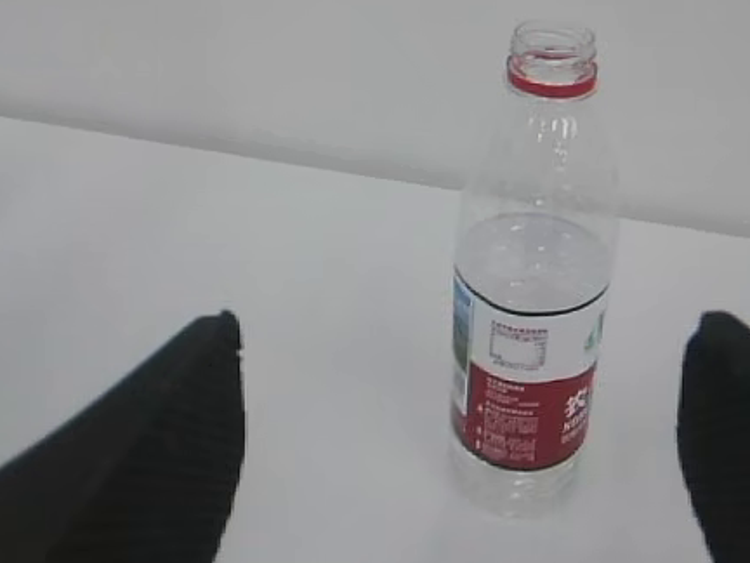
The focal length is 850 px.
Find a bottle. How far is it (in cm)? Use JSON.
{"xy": [537, 221], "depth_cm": 31.1}
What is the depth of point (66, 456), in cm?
8.1
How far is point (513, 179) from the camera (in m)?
0.31
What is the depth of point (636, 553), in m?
0.37
